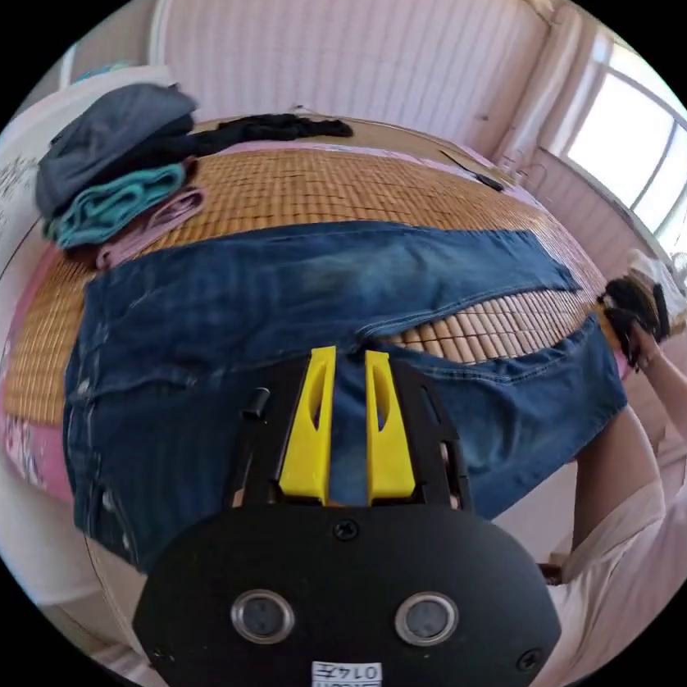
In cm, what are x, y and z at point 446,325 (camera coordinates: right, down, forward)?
(14.5, -2.7, 30.7)

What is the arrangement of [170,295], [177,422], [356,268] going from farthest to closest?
[356,268] → [170,295] → [177,422]

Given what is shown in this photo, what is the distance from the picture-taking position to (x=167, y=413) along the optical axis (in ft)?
0.602

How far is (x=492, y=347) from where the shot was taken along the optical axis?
0.303 m

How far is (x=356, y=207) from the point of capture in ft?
1.431

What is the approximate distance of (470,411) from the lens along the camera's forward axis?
235 mm

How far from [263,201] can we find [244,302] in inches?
11.34

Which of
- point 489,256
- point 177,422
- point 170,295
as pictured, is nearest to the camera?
point 177,422

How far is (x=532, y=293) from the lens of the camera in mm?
405

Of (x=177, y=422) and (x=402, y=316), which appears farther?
(x=402, y=316)

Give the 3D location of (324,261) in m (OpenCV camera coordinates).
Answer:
(-0.027, -0.113, 0.310)

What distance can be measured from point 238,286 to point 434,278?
11.26 inches

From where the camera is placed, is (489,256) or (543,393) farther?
(489,256)

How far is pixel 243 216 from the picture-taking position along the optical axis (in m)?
0.372

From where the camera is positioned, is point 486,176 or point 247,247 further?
point 486,176

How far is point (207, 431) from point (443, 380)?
25.2 centimetres

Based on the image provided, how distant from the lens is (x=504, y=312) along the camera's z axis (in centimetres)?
35.0

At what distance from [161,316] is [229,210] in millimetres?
278

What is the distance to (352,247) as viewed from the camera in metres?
0.342

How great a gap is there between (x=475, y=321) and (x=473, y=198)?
1.997 feet

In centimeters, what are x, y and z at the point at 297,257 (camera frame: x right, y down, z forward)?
(-6.5, -11.9, 30.7)

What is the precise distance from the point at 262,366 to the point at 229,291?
10.6cm

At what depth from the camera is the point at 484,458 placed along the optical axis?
218 mm
